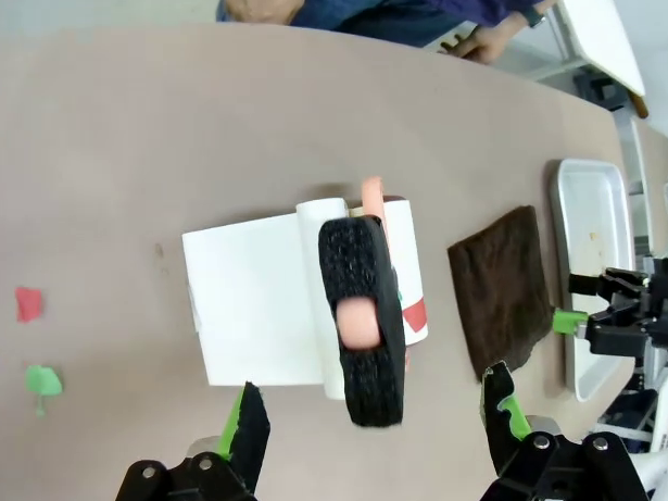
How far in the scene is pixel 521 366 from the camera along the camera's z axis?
16.38 inches

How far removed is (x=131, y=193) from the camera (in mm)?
230

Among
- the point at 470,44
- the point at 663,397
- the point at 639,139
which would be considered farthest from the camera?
the point at 639,139

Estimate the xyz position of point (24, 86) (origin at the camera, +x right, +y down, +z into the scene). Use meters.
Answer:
(-0.206, -0.110, 0.188)

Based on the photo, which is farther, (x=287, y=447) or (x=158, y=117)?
(x=287, y=447)

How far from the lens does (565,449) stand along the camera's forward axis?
80 millimetres

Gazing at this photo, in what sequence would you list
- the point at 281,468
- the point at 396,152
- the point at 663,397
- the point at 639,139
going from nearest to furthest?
the point at 281,468 < the point at 396,152 < the point at 663,397 < the point at 639,139

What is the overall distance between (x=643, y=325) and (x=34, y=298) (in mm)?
494

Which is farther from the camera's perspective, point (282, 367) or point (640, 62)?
point (640, 62)

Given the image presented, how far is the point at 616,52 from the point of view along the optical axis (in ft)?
2.81

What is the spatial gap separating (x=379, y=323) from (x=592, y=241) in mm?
597

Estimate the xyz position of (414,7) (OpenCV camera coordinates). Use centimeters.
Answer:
(10.6, -32.3, 44.7)

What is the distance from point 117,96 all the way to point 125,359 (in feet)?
0.57

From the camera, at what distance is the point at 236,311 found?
0.773ft

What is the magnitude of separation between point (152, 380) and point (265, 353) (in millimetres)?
80

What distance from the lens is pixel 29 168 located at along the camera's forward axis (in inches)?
7.61

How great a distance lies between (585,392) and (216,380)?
559 mm

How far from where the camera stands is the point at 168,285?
0.24 metres

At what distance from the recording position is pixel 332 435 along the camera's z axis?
296 millimetres

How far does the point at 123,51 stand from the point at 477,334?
1.317 ft

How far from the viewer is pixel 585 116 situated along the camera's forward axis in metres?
0.60

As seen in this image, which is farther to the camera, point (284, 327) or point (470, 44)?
point (470, 44)

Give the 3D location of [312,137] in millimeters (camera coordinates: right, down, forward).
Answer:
(-17, -89, 300)
